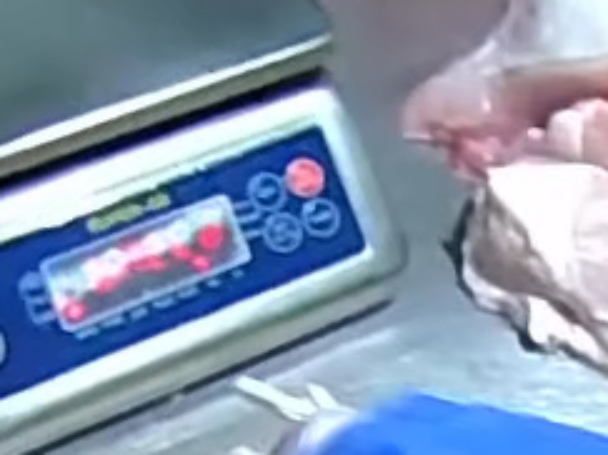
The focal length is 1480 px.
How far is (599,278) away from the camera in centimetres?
65.0

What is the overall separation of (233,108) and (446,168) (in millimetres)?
140

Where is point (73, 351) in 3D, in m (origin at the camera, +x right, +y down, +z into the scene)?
(-0.096, 0.052, 0.625)

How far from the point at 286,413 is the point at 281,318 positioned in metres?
0.042

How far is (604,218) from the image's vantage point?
2.154 feet

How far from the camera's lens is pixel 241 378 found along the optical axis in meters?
0.653

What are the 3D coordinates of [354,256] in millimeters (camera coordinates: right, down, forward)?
(22, 13, 661)

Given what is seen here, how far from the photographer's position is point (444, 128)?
757 mm

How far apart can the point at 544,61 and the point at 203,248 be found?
200 millimetres

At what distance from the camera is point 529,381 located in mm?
667

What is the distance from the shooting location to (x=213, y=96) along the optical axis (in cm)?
64.2

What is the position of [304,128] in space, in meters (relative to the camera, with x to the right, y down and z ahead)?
(0.000, -0.045, 0.671)

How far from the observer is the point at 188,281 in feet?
2.111

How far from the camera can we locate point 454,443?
20.11 inches

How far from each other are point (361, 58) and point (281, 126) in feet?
0.462

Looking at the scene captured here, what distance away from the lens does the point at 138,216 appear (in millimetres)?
636

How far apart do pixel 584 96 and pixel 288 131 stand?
0.142 metres

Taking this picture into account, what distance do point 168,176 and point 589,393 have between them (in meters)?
0.211
